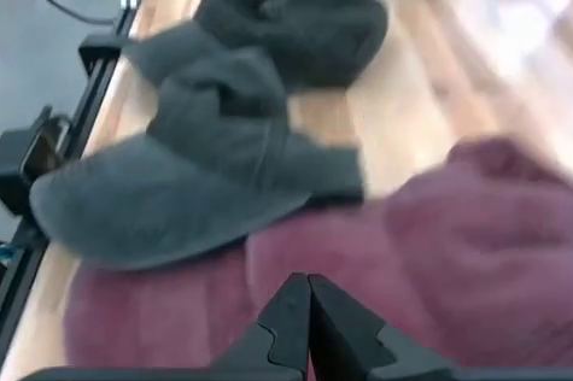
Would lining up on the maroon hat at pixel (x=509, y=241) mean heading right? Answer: yes
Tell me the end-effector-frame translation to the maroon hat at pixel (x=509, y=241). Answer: right by 10.6 cm, down by 2.1 cm and forward by 7.7 cm
